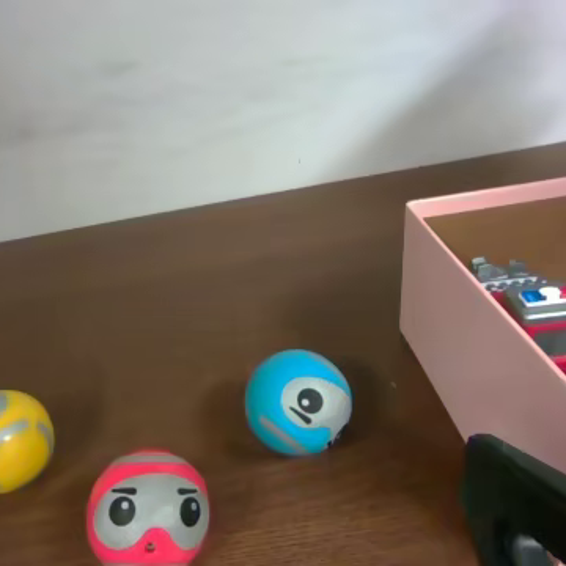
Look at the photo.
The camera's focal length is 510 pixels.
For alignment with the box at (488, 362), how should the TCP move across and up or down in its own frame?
right by 5.1 inches, down by 2.8 inches

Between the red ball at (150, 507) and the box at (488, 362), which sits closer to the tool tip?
the red ball

